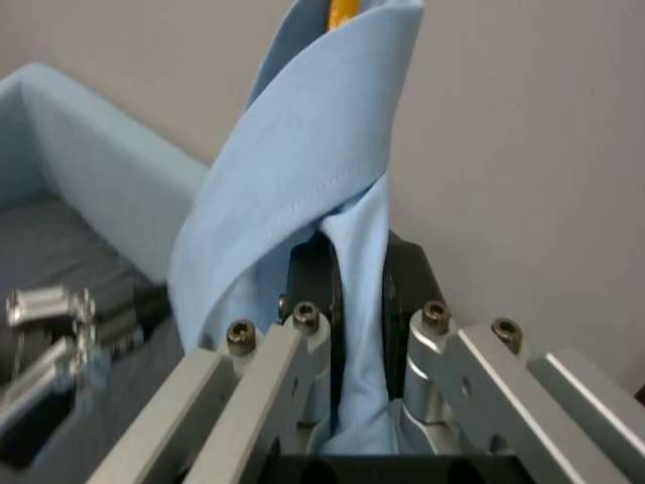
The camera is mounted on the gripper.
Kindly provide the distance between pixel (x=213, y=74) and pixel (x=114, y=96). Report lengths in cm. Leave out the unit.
47.0

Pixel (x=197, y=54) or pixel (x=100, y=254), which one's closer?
pixel (x=197, y=54)

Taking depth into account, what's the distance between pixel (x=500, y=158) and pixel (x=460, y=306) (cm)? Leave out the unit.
24.7

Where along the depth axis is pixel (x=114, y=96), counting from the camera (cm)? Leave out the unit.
105.9

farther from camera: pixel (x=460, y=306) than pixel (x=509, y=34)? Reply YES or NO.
YES

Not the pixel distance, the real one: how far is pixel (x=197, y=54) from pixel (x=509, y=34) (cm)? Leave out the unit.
67.8

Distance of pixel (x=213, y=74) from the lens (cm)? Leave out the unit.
81.1

